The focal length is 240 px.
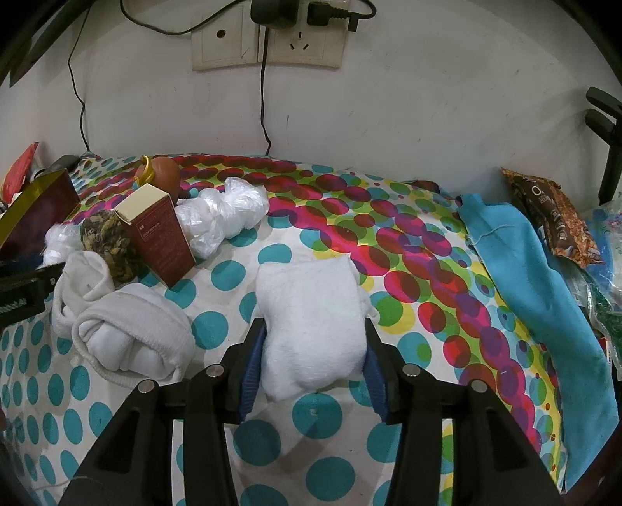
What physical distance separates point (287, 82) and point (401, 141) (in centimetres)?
13.8

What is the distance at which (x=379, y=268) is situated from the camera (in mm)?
166

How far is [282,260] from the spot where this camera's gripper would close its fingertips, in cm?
5.6

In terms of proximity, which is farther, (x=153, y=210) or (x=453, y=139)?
(x=453, y=139)

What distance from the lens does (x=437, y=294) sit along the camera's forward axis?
15.5cm

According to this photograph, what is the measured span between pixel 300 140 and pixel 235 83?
104mm

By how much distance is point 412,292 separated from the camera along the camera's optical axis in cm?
15.5

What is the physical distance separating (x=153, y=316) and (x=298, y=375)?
0.234ft

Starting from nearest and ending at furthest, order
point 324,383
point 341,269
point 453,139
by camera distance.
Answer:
point 324,383, point 341,269, point 453,139

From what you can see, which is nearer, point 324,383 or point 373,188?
point 324,383

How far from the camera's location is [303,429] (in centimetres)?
9.7

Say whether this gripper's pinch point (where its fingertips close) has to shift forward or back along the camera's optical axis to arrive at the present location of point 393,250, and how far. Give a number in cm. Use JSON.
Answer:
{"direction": "forward", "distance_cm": 5.0}

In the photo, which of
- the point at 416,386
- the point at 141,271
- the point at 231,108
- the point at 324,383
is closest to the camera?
the point at 416,386

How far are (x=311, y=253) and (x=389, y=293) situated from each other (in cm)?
6.1

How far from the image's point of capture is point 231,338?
0.411 feet

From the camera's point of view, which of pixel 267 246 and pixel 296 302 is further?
pixel 267 246

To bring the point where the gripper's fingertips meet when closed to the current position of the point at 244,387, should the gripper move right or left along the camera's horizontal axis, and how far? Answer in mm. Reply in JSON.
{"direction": "left", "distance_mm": 24}

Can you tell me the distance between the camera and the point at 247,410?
7.2 centimetres

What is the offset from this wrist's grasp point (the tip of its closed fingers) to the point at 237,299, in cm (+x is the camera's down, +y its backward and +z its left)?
(-1.5, -1.3, 4.6)

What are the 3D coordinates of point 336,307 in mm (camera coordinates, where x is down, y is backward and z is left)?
(19, -105, -11)

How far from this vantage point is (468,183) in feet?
0.773

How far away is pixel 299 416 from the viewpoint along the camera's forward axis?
0.101 meters

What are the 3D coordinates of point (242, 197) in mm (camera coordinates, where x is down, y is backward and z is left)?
(-47, -159, 48)

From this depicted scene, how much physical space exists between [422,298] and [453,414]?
99 mm

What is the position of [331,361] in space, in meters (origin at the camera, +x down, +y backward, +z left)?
(0.039, -0.092, -0.009)

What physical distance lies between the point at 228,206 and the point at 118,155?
13.36 inches

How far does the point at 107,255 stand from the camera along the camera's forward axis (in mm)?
113
